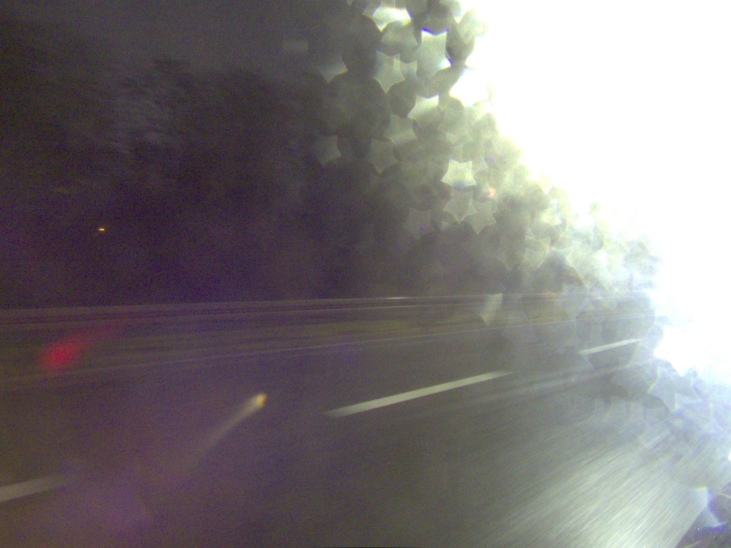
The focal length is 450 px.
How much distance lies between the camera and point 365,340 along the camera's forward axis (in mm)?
9195

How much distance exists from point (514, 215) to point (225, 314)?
1142 inches

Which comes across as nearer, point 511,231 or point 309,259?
point 309,259

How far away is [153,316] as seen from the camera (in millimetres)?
7292

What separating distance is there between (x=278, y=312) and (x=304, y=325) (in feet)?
7.31

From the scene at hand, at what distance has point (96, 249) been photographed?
52.1 feet

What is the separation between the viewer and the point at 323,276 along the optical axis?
17.5m

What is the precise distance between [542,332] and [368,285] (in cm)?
930

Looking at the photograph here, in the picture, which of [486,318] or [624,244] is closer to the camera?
[486,318]

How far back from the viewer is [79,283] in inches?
538

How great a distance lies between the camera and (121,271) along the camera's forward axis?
50.0 ft

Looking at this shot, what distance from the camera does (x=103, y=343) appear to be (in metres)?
7.95

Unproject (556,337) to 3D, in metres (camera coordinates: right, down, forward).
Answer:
(4.53, 1.44, 10.71)

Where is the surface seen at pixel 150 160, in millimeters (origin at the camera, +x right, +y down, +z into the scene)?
(-7836, -3991, 16590)

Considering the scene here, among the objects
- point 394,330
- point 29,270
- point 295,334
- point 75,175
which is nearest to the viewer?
point 295,334

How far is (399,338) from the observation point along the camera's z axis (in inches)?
382

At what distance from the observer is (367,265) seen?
71.5 feet

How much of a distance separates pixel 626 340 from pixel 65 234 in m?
17.4

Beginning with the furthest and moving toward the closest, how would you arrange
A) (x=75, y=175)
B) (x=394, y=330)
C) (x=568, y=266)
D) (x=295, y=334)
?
(x=568, y=266) > (x=75, y=175) > (x=394, y=330) > (x=295, y=334)

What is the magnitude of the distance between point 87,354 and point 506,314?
11284 mm

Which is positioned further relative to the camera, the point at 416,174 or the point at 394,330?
the point at 416,174

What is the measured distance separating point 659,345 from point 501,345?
3.62 meters

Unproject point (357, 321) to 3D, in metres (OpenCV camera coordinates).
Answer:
(-0.21, 1.19, 11.71)
